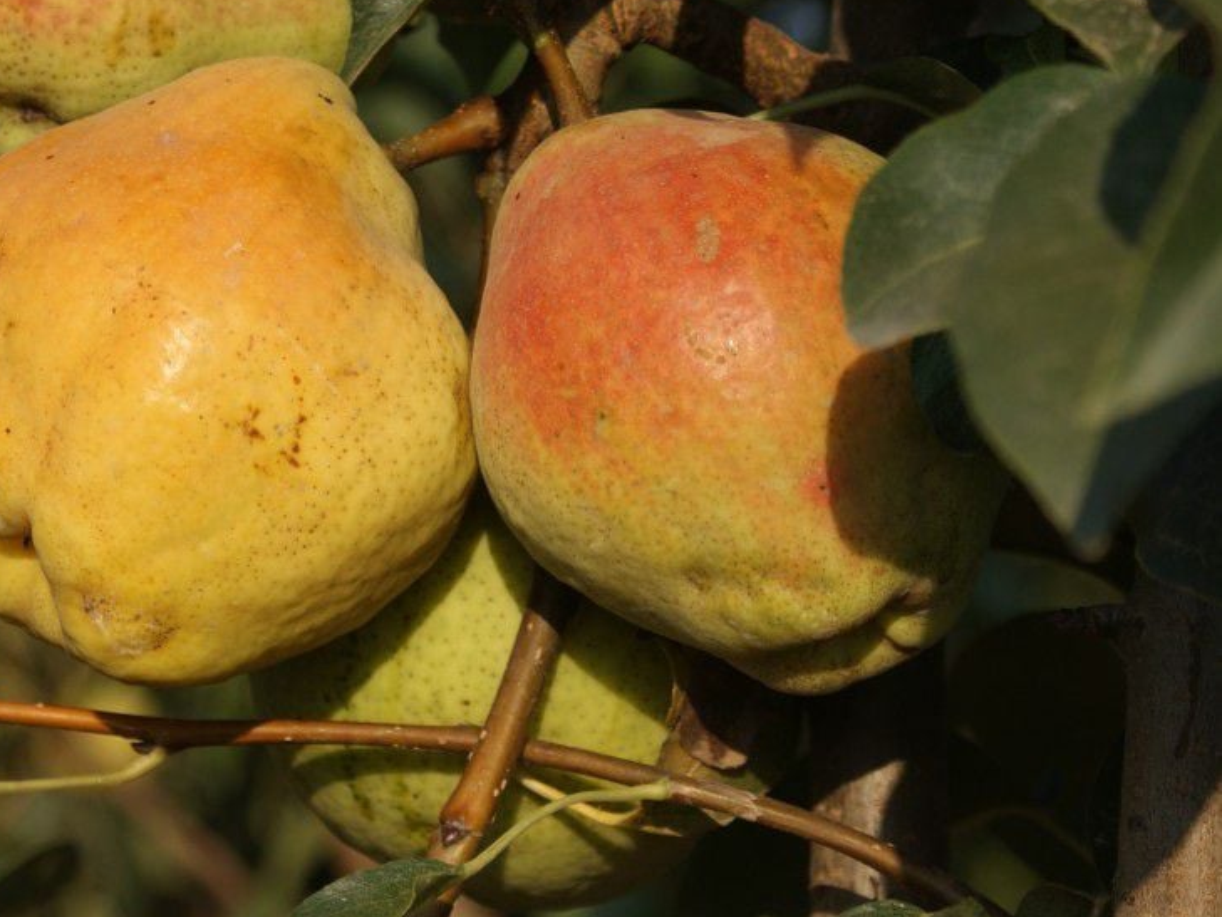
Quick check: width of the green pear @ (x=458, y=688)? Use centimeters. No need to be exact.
About 7 centimeters.
